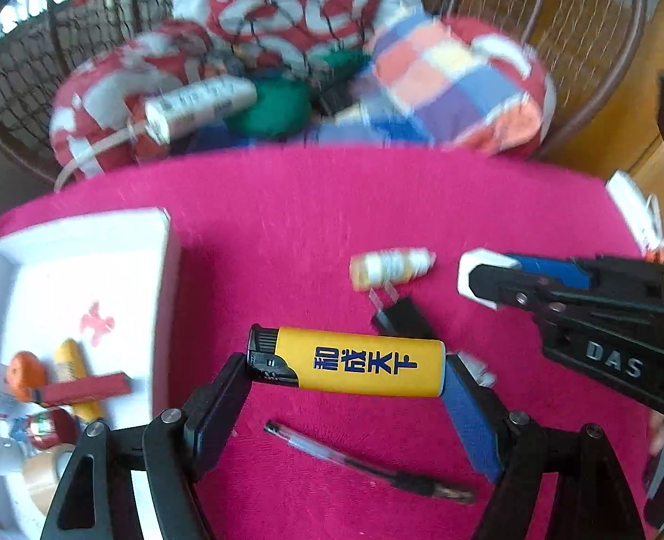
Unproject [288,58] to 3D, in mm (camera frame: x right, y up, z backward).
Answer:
(-88, 407, -446)

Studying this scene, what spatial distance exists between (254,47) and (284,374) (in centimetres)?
57.9

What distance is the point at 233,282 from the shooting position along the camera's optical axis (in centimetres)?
19.0

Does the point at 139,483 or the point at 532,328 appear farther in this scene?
the point at 532,328

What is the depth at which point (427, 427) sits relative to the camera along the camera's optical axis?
0.15 metres

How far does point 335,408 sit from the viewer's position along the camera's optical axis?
6.22 inches

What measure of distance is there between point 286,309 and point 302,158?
0.14 meters

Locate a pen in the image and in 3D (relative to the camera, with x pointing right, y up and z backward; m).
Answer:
[366,464], at (0.019, -0.113, -0.141)

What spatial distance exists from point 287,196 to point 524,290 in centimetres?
18.4

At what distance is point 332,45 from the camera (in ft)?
1.45

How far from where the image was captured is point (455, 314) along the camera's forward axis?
0.630ft

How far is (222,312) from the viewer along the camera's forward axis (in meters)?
0.18

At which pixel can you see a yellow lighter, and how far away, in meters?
(362, 367), 0.101 meters

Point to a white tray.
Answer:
[88, 261]

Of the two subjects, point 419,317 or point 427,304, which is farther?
point 427,304

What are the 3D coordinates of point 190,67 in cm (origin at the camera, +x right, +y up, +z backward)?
(-21.3, 30.3, -31.5)

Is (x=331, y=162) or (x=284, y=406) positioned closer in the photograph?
(x=284, y=406)

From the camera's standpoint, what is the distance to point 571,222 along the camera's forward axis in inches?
9.96

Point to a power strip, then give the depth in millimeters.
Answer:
(197, 103), 246 millimeters

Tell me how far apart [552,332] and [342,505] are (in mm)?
146

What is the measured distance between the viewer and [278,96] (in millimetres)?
301
